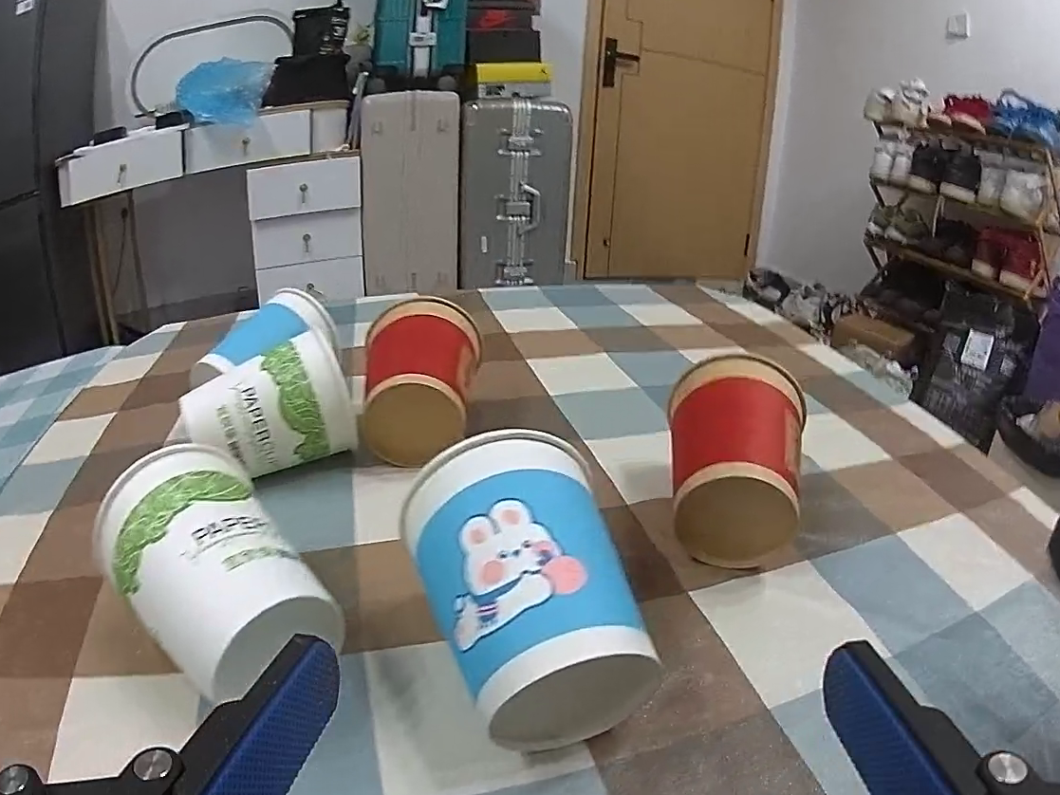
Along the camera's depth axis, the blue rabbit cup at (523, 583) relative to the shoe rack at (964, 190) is closer.
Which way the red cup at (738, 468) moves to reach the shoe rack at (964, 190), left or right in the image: right.
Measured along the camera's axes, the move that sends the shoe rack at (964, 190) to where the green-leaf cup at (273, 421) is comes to 1.301 m to the left, 0.822 m down and 1.066 m back.
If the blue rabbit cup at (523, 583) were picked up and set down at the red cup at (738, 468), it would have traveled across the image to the right.
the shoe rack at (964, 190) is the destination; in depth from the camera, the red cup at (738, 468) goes farther
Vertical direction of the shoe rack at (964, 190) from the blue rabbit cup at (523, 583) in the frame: up
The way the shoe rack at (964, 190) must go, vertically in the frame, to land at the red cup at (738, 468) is down.
